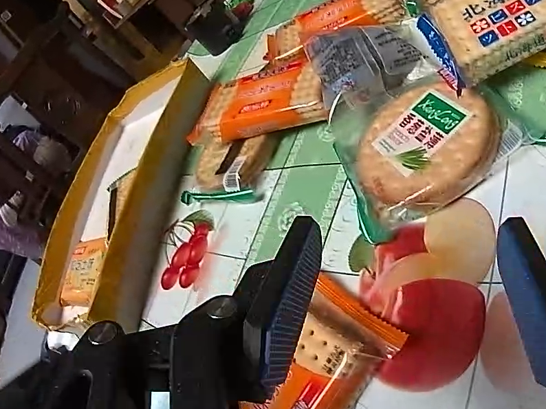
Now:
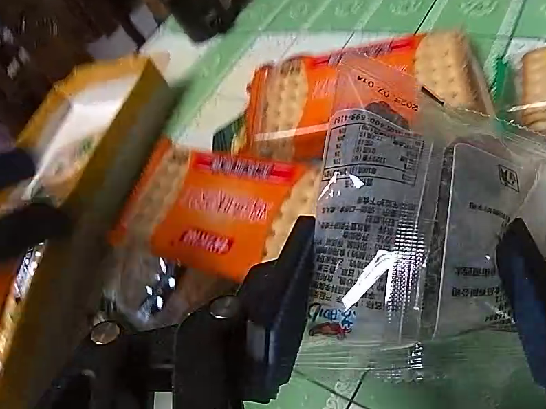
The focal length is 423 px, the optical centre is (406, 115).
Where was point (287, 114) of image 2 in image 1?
[292, 42]
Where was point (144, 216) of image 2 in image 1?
[212, 116]
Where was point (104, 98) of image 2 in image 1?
[151, 107]
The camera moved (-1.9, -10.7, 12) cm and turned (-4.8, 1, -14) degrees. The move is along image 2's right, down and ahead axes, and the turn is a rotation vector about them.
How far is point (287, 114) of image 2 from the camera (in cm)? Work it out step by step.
In image 1: (292, 42)
Lens distortion: small
Without the rotation = (292, 42) rotated by (4.8, -1, 14) degrees = (308, -22)
Parallax in y = -22 - 114 = -136 px
Pixels from centre = -22 - 115 = -137 px
Depth = (focal length * move down - pixels from centre * move ahead) / parallax = (423 * (-10.7) - (-137) * 12) / (-136) = (-4526.1 - (-1644)) / (-136) = -2882.1 / (-136) = 21.2 cm
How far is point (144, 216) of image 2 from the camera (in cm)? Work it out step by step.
In image 1: (212, 116)
Lens distortion: too large to triangulate
Estimated depth ≈ 16.9 cm
